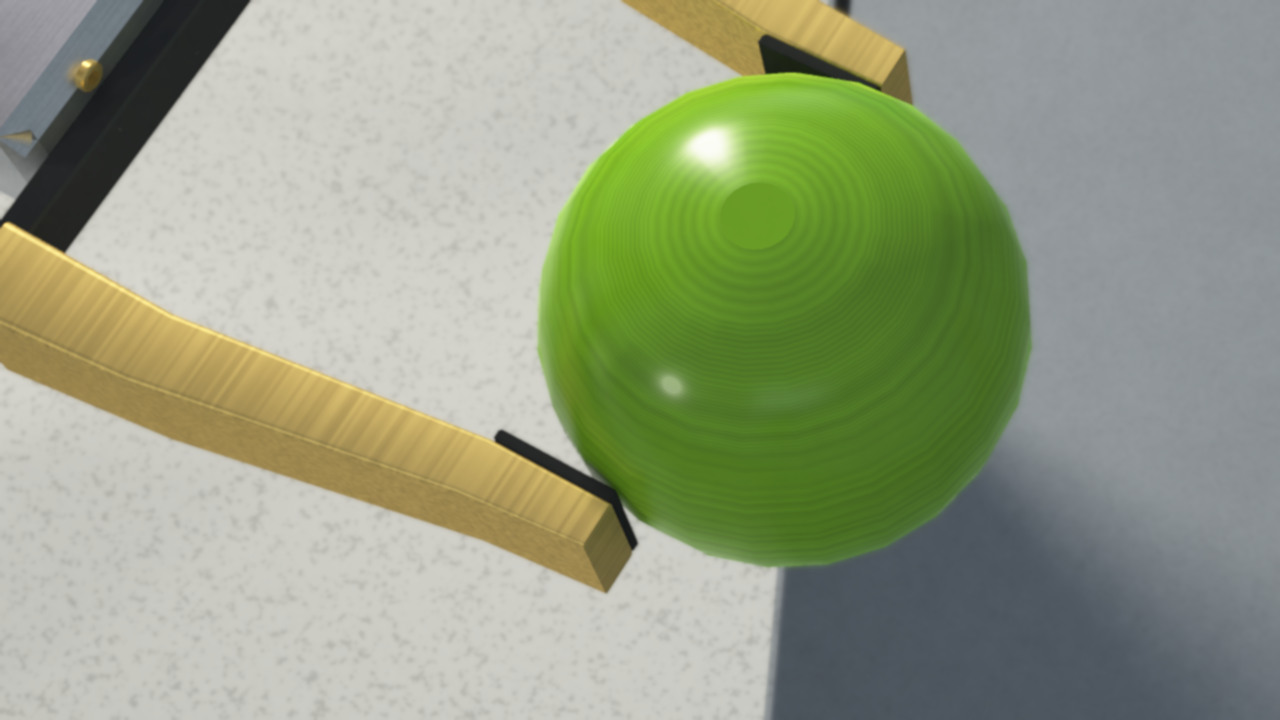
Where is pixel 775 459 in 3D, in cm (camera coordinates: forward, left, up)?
(37.3, -1.8, -1.3)

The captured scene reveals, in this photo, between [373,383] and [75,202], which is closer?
[75,202]

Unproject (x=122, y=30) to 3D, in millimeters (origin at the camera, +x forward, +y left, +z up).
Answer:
(435, 80, 51)

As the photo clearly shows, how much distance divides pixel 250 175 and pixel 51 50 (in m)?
0.393

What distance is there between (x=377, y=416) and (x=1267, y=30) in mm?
1369

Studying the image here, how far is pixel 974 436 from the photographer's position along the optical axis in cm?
38.4

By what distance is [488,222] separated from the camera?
0.813 m

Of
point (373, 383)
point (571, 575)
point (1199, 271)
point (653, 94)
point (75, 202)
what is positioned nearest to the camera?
point (571, 575)

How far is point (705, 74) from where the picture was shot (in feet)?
2.769

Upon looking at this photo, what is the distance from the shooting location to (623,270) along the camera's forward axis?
0.378m

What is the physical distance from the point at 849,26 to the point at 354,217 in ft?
1.361

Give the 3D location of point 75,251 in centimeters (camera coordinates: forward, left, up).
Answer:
(80.7, 16.2, 3.1)

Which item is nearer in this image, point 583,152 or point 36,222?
point 36,222

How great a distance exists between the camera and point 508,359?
2.584 ft

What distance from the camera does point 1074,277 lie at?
1.588 meters

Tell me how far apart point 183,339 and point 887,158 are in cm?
10.7

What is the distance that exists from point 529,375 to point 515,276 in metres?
0.034

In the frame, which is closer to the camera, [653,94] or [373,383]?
[373,383]

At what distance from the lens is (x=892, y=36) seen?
1.684 meters

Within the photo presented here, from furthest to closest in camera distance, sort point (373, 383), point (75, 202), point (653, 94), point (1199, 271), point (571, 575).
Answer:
point (1199, 271)
point (653, 94)
point (373, 383)
point (75, 202)
point (571, 575)

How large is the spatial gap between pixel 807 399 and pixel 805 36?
0.070 m

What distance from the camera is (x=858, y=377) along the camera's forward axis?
14.57 inches

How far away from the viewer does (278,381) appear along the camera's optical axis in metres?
0.404
